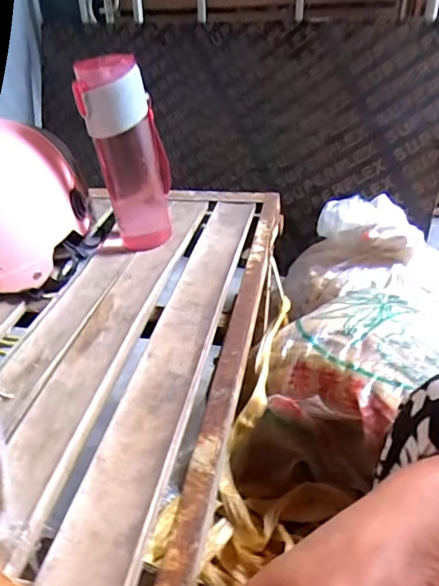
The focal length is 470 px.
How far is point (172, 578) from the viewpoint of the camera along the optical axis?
28.6 cm

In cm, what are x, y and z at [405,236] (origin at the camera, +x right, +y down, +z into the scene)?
(38.5, -11.7, 96.0)

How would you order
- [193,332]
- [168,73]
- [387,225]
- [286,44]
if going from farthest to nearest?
[168,73]
[286,44]
[387,225]
[193,332]

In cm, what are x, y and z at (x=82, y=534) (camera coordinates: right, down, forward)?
(-9.0, 15.9, 30.6)

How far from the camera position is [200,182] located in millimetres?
1365

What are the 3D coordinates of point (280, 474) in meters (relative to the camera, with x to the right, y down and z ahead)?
(0.079, 0.236, 0.607)

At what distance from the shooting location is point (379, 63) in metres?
1.08

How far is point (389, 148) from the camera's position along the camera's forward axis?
1.15 m

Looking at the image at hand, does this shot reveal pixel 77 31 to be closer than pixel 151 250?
No

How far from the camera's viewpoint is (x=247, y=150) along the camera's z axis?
128.1cm

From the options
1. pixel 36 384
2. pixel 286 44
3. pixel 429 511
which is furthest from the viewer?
pixel 286 44

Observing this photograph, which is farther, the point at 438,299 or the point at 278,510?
the point at 438,299

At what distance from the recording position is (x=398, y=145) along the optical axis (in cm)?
114.2

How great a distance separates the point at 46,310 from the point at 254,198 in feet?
1.16

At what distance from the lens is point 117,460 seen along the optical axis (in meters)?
0.35

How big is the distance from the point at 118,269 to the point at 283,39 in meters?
0.87

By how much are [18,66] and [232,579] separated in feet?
5.18

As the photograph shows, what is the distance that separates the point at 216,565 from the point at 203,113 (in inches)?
44.90

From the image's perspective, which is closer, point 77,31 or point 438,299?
point 438,299

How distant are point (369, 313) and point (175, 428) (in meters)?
0.38

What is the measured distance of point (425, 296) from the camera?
971 millimetres

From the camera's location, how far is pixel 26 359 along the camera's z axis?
44.8cm

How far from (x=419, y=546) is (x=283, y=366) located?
41.9cm
